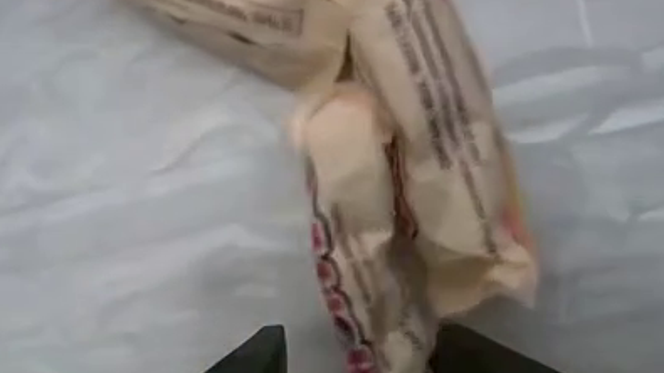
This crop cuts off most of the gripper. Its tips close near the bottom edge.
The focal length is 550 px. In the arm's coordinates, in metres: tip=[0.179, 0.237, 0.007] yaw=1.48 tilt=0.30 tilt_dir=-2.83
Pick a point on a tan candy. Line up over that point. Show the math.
Tan candy: at (397, 274)
Going straight down, the gripper lands at: (359, 357)
Offset right in the image ≈ 0.008 m
Offset up in the image ≈ 0.017 m
Image right, in the arm's axes = (cos(yaw), sin(yaw)) = (cos(1.48), sin(1.48)) = (0.091, 0.996)
Image up, in the arm's axes = (-sin(yaw), cos(yaw)) = (-0.996, 0.091)
Move = offset right × image right + offset up × image up = 0.008 × (0.091, 0.996) + 0.017 × (-0.996, 0.091) = (-0.016, 0.010) m
Target = tip + move = (0.179, 0.237) + (-0.016, 0.010) = (0.163, 0.247) m
Length of the move = √((-0.016)² + 0.010²) = 0.019 m
Lined up before moving (within 0.02 m)? 0.019 < 0.02, so yes
